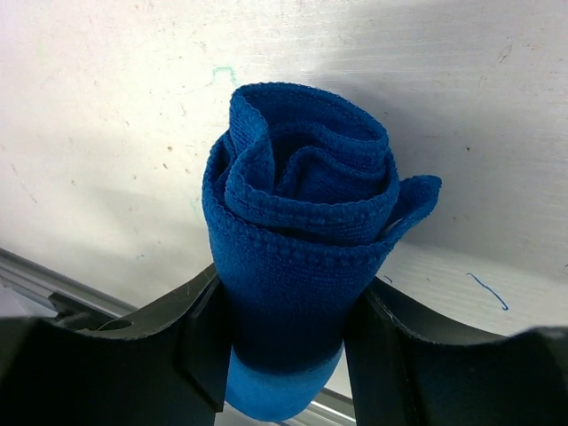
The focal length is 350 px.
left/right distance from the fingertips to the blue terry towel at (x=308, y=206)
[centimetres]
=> right by 0.6 cm
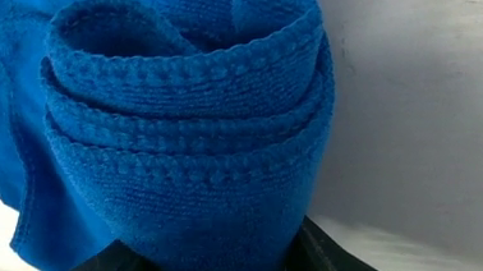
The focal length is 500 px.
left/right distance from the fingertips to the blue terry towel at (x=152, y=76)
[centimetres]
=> left by 1.1 cm
